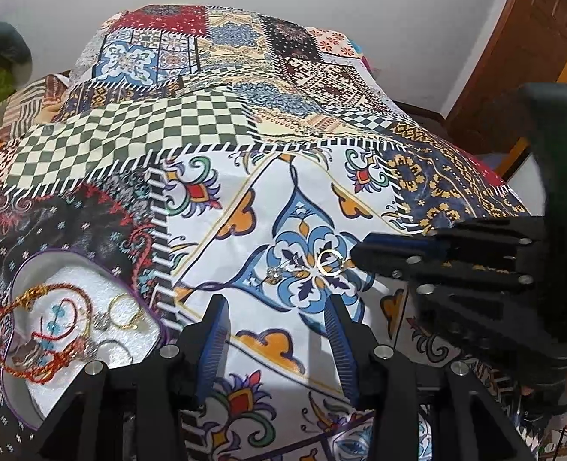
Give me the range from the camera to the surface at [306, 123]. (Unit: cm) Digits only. 24.9
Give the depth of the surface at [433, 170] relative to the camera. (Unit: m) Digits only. 0.236
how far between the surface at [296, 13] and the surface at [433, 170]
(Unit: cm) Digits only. 138.0
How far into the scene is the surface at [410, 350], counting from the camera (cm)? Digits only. 15.5
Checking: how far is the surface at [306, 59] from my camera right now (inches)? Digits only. 21.5
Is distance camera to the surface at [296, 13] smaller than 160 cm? yes
